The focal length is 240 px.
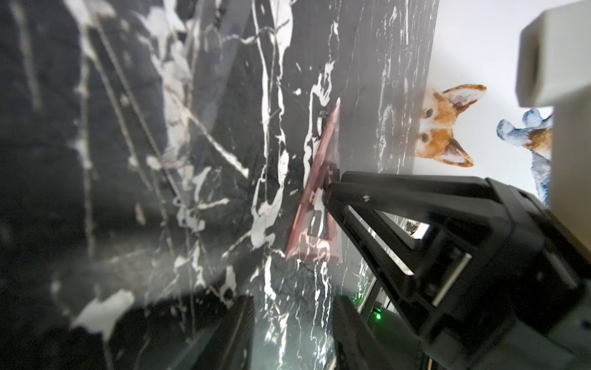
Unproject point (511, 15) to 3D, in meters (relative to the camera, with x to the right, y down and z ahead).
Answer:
(0.351, -0.257, 0.370)

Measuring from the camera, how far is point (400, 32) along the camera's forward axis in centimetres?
22.1

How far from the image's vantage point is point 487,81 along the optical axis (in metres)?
0.41

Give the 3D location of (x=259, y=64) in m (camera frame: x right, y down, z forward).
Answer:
(-0.013, -0.040, 0.081)

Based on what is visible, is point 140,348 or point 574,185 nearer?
point 140,348

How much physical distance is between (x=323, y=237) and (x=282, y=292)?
44 millimetres

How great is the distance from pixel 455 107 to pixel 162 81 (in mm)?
535

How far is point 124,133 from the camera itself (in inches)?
2.05

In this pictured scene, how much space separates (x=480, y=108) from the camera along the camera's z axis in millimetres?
430

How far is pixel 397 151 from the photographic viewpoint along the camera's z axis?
314 mm

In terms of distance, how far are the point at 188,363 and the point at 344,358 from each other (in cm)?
5.3

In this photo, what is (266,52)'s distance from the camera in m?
0.08

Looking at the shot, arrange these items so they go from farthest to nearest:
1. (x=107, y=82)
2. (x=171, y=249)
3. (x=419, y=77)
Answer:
(x=419, y=77)
(x=171, y=249)
(x=107, y=82)

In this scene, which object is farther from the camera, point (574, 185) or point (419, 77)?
point (419, 77)

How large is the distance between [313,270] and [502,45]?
0.49 meters

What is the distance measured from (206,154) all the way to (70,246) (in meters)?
0.04

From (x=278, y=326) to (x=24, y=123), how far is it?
0.413 ft

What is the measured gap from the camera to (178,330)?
7.6 cm

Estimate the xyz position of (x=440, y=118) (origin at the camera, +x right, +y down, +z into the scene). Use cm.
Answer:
(29.2, -12.7, 46.9)

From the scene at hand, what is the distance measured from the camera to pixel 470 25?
0.40 metres

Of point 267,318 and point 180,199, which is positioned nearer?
point 180,199

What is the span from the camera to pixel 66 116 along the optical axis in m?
0.04

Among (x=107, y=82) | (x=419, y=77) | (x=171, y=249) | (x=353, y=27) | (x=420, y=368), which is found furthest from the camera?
(x=419, y=77)
